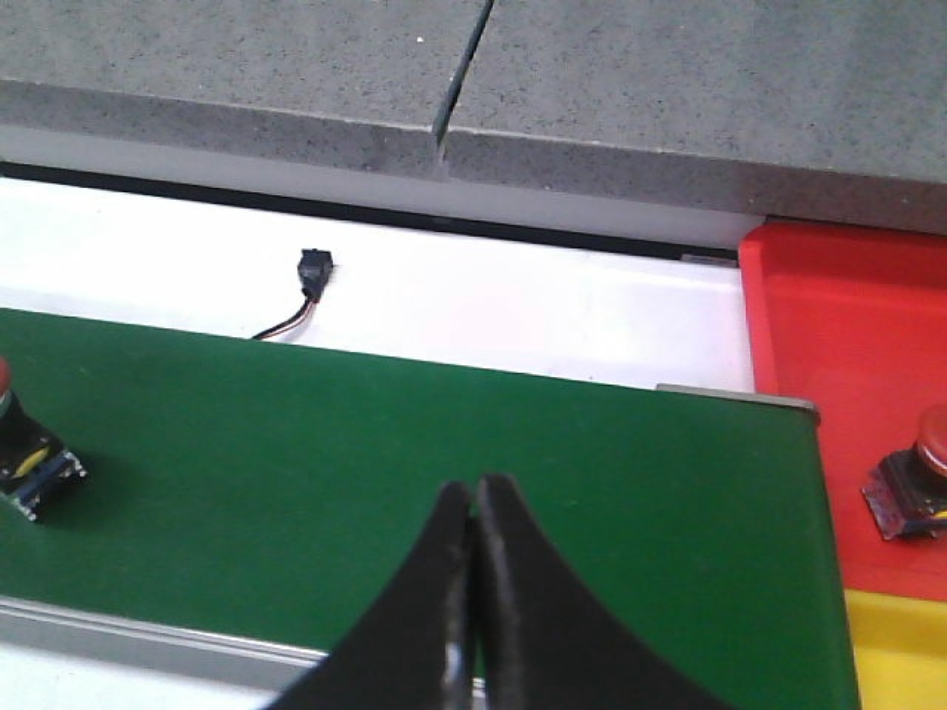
**What's the distance between the gripper's fingertips and the red button near (932, 432)? A rough figure will do. Write numbers in words.**
Three hundred eight millimetres

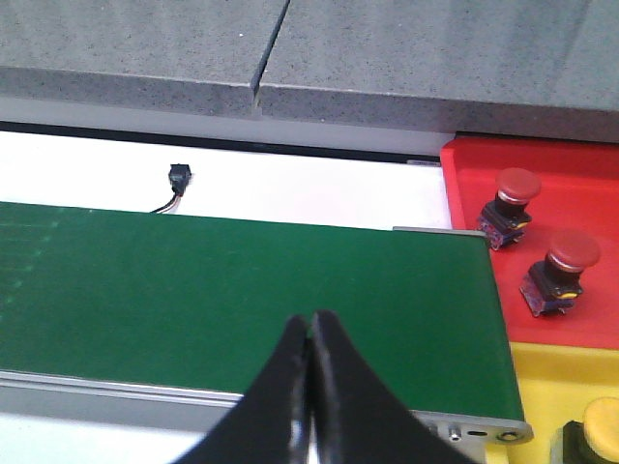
**What's the distance between the gripper's fingertips and the black plug near (179, 174)? A rough figure will do. Write numbers in words.**
Four hundred thirty-seven millimetres

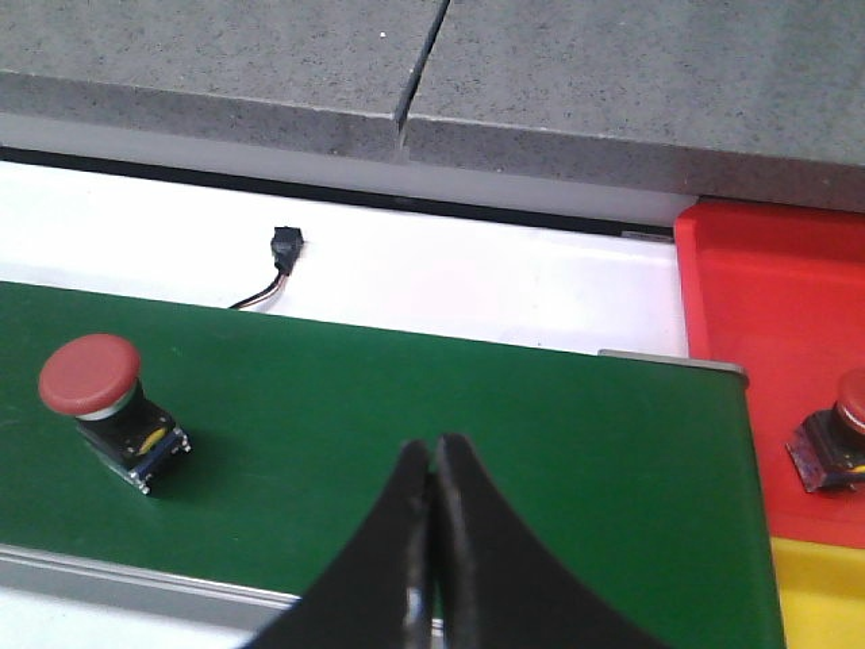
**What's the distance between the gripper's fingertips and the red button near (85, 377)? A rough figure will do. Write numbers in words.**
Two hundred four millimetres

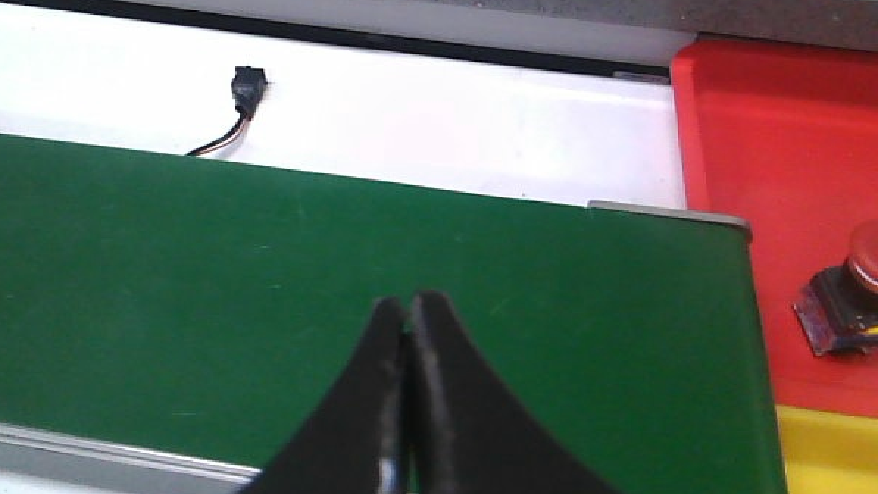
**What's the distance between the gripper's fingertips and the yellow tray near (830, 450)? A rough figure will do. Write numbers in words.**
Three hundred seventeen millimetres

